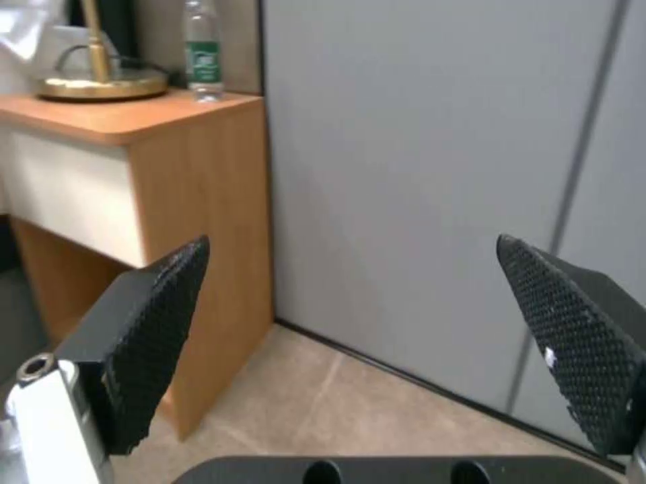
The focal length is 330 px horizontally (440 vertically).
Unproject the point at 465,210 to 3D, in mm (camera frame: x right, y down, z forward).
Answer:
(251, -40, 576)

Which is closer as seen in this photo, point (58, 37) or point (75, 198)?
point (75, 198)

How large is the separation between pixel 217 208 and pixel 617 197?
25.26 inches

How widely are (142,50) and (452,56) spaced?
0.754m

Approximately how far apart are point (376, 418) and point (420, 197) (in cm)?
34.0

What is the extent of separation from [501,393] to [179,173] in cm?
67.9

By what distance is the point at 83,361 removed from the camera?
0.069 metres

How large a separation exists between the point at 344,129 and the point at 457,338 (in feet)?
1.279

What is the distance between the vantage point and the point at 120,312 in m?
0.080

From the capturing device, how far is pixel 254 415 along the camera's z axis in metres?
0.645

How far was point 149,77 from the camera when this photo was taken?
0.656 metres

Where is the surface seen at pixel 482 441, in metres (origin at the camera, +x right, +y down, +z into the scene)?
(0.306, 0.292, 0.624)

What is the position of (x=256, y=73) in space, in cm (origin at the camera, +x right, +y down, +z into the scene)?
(-14.3, -26.7, 69.5)

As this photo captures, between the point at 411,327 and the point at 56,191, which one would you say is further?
the point at 411,327

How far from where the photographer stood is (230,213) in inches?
25.34

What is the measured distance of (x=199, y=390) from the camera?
638 millimetres

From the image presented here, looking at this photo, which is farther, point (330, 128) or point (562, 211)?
point (330, 128)

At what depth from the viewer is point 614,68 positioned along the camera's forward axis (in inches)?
17.07

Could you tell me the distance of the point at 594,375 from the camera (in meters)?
0.077

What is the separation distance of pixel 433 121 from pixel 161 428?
65.3cm

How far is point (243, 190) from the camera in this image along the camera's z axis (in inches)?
26.44
